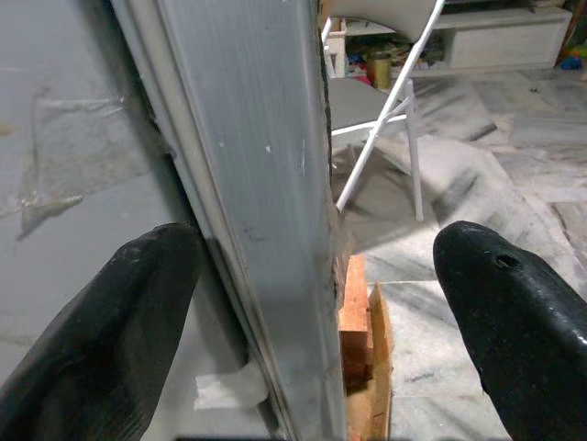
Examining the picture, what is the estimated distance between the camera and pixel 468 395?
783 millimetres

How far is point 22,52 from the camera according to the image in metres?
0.076

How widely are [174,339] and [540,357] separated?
80 mm

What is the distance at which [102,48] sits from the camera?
7.6cm

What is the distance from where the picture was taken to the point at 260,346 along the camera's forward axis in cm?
12.8

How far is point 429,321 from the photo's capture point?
0.904 meters

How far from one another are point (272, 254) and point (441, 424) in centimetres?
82.1

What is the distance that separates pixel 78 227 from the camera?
98 mm

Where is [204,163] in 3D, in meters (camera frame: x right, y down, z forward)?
(-0.021, -0.013, 0.084)

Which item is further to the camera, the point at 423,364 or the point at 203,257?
the point at 423,364

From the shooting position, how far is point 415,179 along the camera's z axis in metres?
1.035

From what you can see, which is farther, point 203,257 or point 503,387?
point 203,257

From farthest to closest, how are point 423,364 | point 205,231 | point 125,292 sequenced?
point 423,364
point 205,231
point 125,292

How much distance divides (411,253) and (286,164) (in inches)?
40.49

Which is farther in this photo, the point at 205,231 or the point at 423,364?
the point at 423,364

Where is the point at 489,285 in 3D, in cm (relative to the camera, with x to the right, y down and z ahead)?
(3.9, 1.3, 7.6)

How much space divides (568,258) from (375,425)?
2.318 ft

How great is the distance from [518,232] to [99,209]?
120.7cm

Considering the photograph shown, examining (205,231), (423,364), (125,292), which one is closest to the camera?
(125,292)

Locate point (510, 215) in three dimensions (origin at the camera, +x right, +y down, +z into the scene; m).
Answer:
(0.654, -0.013, 1.138)

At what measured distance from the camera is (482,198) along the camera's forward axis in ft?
3.965

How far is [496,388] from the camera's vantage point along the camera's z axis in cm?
7.4

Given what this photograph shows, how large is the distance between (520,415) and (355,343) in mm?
703
